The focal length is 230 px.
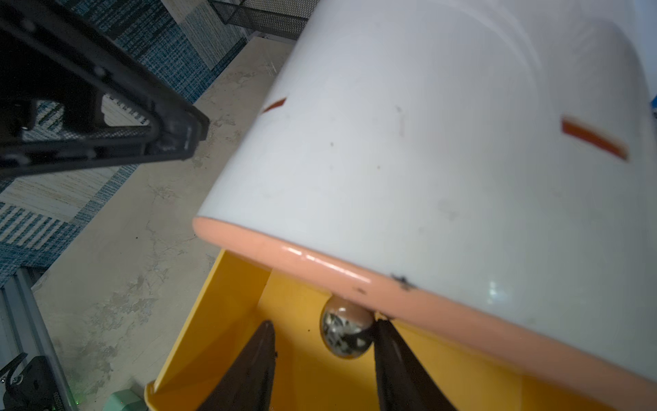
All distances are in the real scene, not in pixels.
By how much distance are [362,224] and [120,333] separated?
48.8 cm

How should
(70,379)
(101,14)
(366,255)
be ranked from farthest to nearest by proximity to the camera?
(101,14)
(70,379)
(366,255)

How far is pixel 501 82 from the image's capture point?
0.074m

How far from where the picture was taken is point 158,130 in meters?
0.090

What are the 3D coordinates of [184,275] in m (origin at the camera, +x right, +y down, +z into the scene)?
(-0.229, 0.109, 0.376)

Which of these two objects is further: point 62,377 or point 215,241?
point 62,377

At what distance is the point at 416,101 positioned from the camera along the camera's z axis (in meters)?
0.074

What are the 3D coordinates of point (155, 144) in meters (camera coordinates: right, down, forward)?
(-0.067, -0.022, 0.092)

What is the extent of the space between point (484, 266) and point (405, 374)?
36mm

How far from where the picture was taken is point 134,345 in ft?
1.150

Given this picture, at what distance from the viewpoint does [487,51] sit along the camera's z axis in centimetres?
7.8

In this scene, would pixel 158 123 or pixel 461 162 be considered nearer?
pixel 461 162

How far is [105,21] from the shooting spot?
0.431 meters

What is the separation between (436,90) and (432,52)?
0.59 inches

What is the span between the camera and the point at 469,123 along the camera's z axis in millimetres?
70

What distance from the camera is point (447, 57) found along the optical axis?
78mm

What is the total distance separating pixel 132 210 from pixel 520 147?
59.9 centimetres
